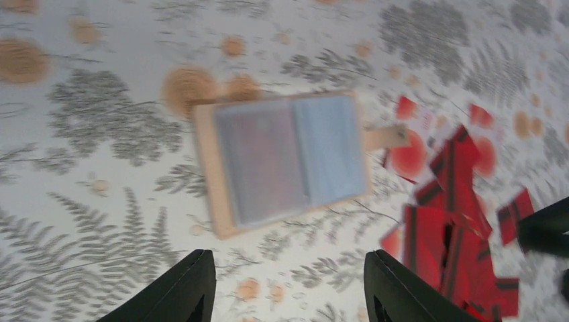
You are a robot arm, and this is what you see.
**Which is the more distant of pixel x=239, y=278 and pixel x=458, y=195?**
It would be pixel x=458, y=195.

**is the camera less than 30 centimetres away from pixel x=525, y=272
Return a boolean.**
false

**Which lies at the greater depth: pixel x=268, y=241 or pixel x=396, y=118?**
Pixel x=396, y=118 is further away.

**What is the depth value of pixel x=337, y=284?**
27 centimetres.

